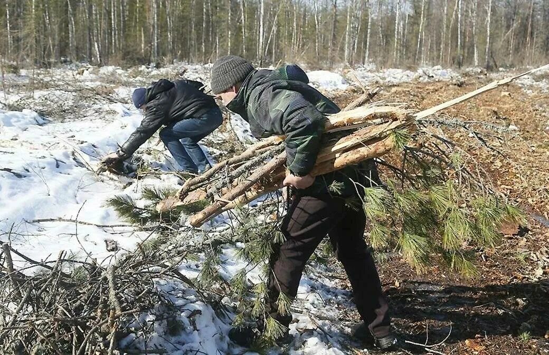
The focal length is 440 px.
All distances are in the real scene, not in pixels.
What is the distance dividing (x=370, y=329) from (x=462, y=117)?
7.24 metres

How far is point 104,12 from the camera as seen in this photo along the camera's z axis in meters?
28.6

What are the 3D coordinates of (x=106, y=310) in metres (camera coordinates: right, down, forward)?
(-0.74, 0.59, 1.93)

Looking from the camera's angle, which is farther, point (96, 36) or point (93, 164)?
point (96, 36)

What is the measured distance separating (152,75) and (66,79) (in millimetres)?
2815

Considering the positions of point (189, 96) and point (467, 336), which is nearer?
point (467, 336)

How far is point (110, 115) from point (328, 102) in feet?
16.2

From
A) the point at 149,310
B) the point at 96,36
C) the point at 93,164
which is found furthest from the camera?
the point at 96,36

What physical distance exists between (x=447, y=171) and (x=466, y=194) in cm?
21

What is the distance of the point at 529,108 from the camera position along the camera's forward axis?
394 inches

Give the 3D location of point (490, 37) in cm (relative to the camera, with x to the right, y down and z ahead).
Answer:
(1498, -972, 3053)

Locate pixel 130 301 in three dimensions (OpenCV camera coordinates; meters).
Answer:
(-0.66, 0.57, 2.02)

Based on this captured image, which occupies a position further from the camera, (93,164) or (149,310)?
(93,164)

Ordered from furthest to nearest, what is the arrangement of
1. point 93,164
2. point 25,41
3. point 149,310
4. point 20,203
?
point 25,41, point 93,164, point 20,203, point 149,310

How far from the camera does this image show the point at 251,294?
9.40ft

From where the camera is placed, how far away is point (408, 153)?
2391mm

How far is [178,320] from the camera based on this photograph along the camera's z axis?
2.37m

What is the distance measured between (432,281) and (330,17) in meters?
33.3

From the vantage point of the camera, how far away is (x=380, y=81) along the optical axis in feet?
54.9

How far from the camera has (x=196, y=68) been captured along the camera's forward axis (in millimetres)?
17016

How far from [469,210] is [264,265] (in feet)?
3.89

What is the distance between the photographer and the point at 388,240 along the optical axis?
2.32 meters

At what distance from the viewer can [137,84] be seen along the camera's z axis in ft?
33.6
